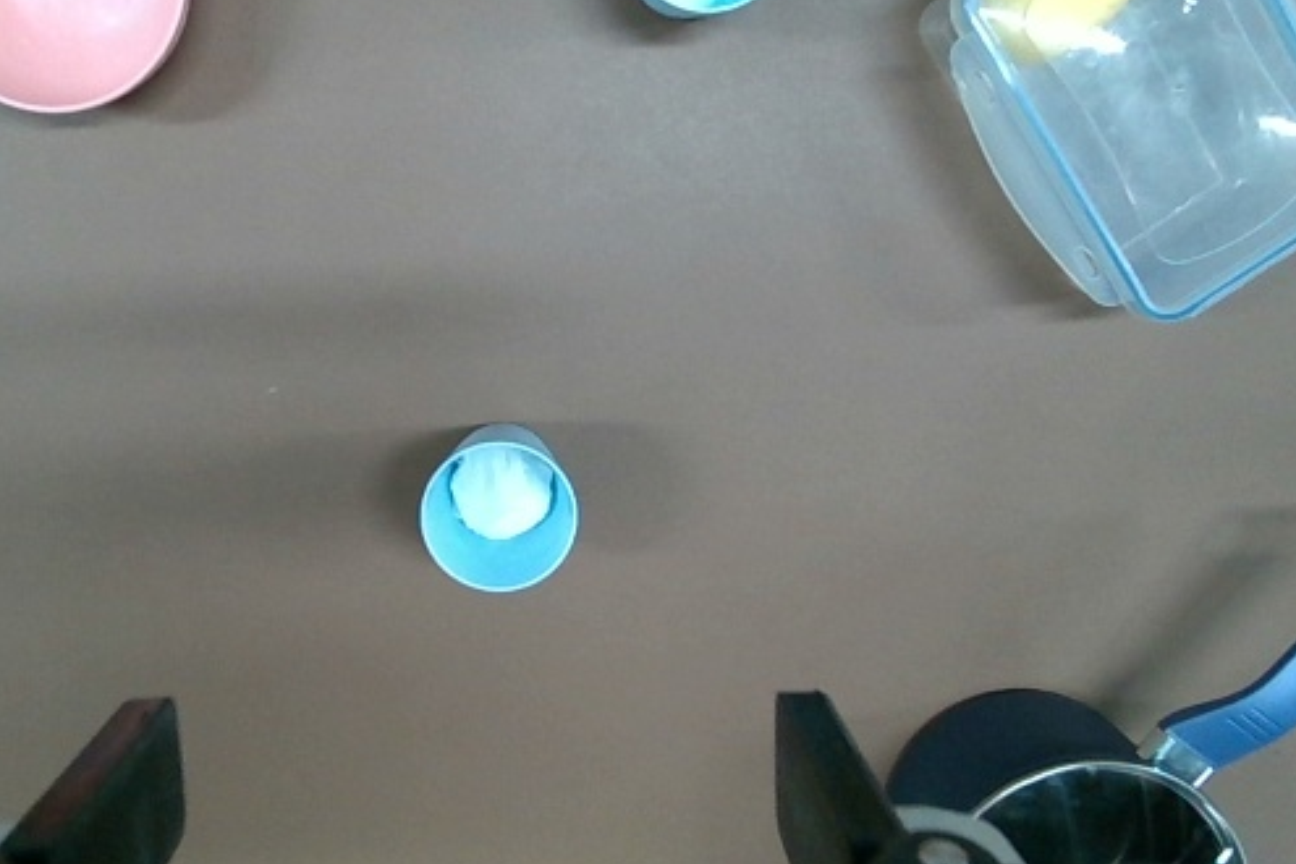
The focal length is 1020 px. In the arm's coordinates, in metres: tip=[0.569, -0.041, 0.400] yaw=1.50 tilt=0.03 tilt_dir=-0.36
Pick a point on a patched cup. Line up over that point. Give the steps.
Patched cup: pixel (498, 509)
Going straight down, the gripper lands at: (527, 342)
Error right in the image ≈ -0.017 m
Error up in the image ≈ -0.088 m
Image right, in the arm's axes = (cos(yaw), sin(yaw)) = (cos(1.50), sin(1.50)) = (0.071, 0.997)
Image up, in the arm's axes = (-sin(yaw), cos(yaw)) = (-0.997, 0.071)
Move = error right × image right + error up × image up = -0.017 × (0.071, 0.997) + (-0.088) × (-0.997, 0.071) = (0.087, -0.023) m
Target = tip + move = (0.569, -0.041) + (0.087, -0.023) = (0.656, -0.064) m
Distance to move = √(0.087² + (-0.023)²) = 0.090 m
Lined up to begin with (within 0.02 m)? 0.090 ≥ 0.02, so no
